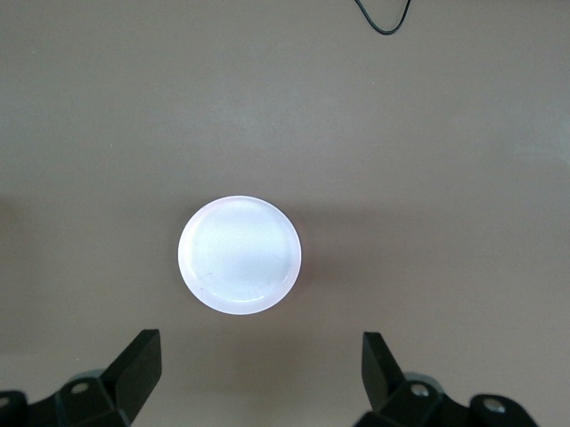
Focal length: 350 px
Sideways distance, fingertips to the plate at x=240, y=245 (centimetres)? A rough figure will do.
Probably 6cm to the left.
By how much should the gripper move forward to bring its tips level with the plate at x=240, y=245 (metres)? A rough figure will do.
Estimated 0.36m.
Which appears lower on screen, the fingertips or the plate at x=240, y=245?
The fingertips are lower in the image.
